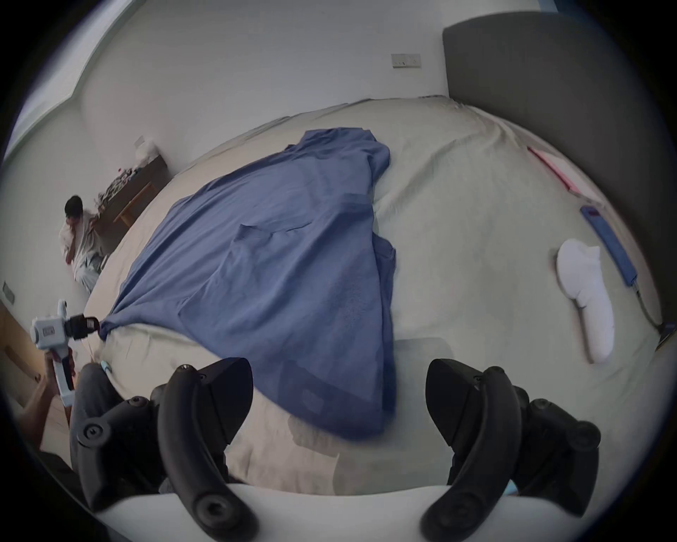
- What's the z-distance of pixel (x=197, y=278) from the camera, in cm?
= 23.3
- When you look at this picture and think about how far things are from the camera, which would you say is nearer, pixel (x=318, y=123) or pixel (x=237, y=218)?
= pixel (x=237, y=218)
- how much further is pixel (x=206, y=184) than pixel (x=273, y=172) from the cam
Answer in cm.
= 8.3
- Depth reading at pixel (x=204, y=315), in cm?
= 21.2
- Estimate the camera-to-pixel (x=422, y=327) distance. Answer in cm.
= 14.4
